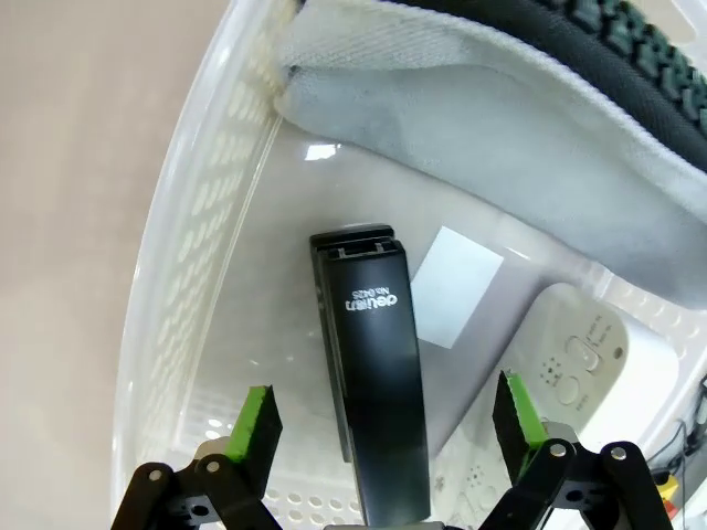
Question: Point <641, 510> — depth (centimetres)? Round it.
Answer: 6 centimeters

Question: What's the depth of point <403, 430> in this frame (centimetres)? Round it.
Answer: 13 centimeters

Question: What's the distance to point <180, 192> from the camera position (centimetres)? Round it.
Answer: 8 centimeters

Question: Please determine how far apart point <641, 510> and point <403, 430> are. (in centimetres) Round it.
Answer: 8 centimeters

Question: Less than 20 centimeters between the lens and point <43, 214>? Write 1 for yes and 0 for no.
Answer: 1

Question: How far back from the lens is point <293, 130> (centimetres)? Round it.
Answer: 14 centimeters

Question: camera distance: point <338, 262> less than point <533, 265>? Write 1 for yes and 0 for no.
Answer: 1

